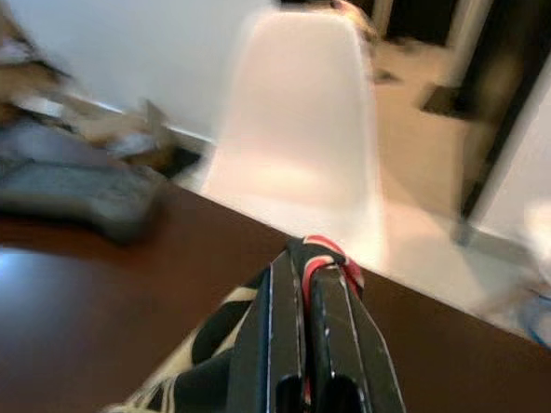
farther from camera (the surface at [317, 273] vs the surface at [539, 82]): surface at [539, 82]
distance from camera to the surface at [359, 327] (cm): 7
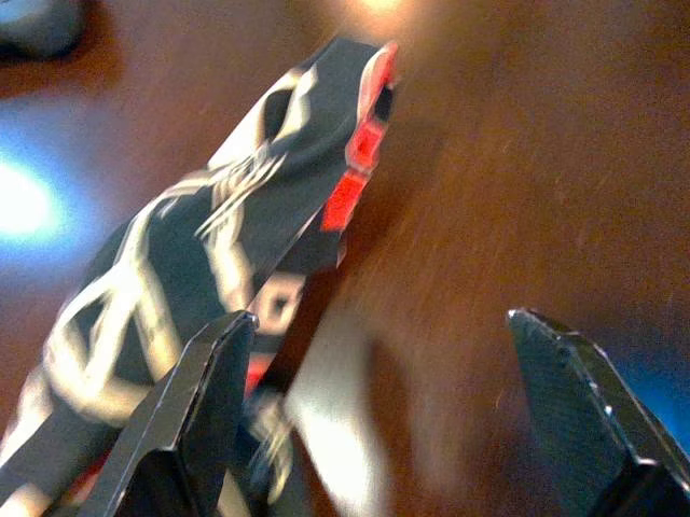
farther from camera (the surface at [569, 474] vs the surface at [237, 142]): surface at [237, 142]
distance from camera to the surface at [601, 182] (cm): 19
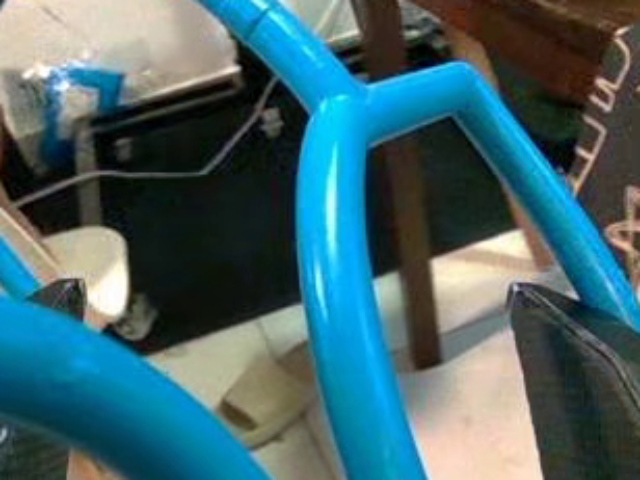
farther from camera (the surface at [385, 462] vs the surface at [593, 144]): surface at [593, 144]
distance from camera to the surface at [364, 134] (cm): 9
